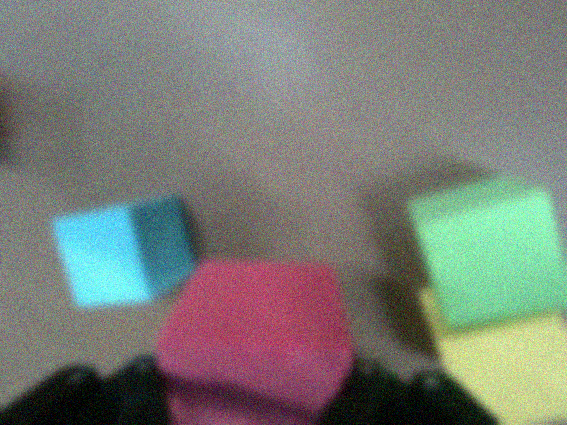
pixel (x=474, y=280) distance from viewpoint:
0.172 m
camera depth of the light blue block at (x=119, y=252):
0.213 m
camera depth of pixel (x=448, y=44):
0.205 m
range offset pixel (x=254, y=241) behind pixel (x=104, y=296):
0.035 m
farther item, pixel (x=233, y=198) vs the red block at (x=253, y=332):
Pixel (x=233, y=198)
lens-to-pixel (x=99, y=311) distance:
0.301 m
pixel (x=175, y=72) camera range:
0.242 m
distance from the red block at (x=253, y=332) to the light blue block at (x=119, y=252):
0.142 m
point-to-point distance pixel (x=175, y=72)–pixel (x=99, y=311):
0.213 m
